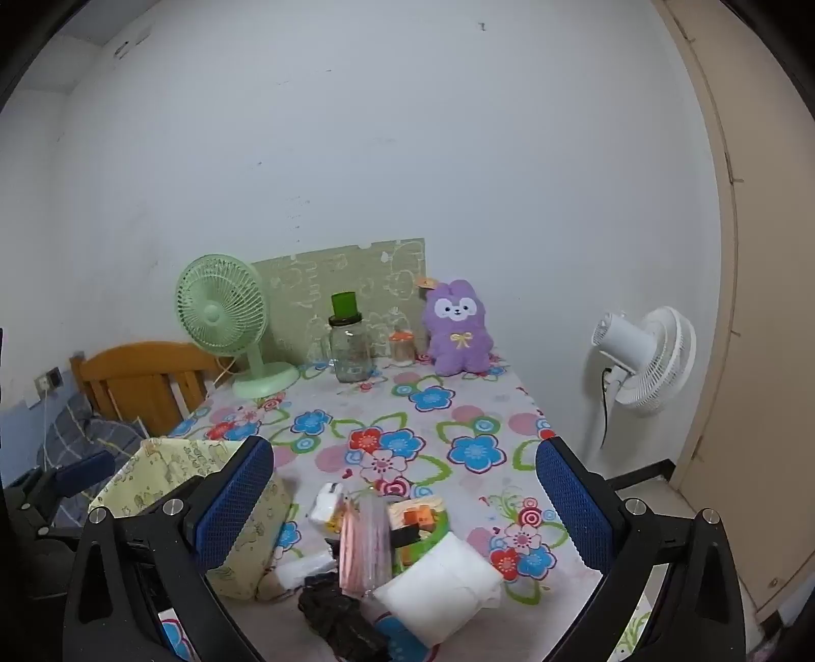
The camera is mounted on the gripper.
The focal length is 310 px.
Would you mind estimating how wide the purple plush bunny seen at <454, 311> is? In centimeters, please. Roughly is fine. Spell it out.
twelve centimetres
What is the distance between the camera and the purple plush bunny seen at <454, 311>? In centimeters, please. Roughly is fine. Spell it out.
sixty-six centimetres
From the camera, how far is the white floor fan seen at <652, 352>? In centimeters, please. Roughly is fine. Spell it out.
fifty-seven centimetres
